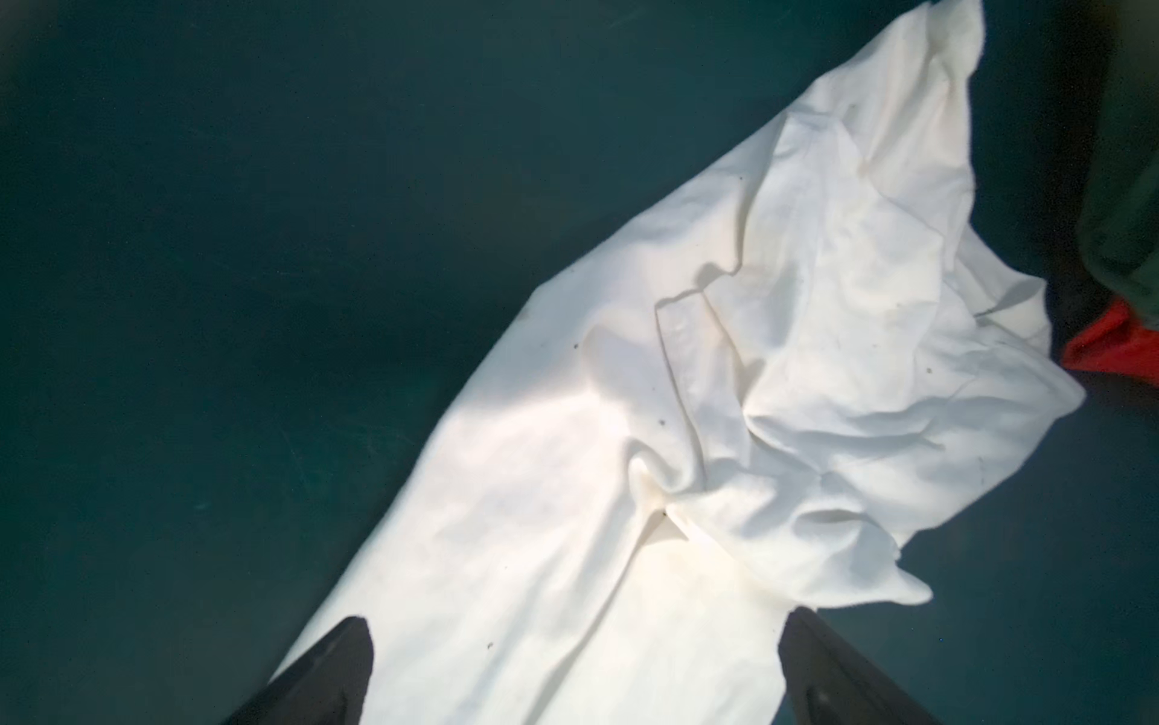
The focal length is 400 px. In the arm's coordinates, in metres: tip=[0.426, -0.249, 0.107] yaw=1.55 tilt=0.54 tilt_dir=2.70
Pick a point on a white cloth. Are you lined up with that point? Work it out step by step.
White cloth: pixel (782, 373)
Spot straight below the gripper: (517, 504)
Offset right in the image ≈ 0.133 m
Offset up in the image ≈ 0.056 m
Image right, in the arm's axes = (cos(yaw), sin(yaw)) = (cos(1.55), sin(1.55)) = (0.021, 1.000)
Image up, in the arm's axes = (-sin(yaw), cos(yaw)) = (-1.000, 0.021)
Move = offset right · image right + offset up · image up = 0.133 · (0.021, 1.000) + 0.056 · (-1.000, 0.021) = (-0.053, 0.134) m
Target = tip + move = (0.426, -0.249) + (-0.053, 0.134) = (0.373, -0.115) m
Length of the move = √((-0.053)² + 0.134²) = 0.144 m
Lined up (within 0.02 m)? 0.144 ≥ 0.02, so no
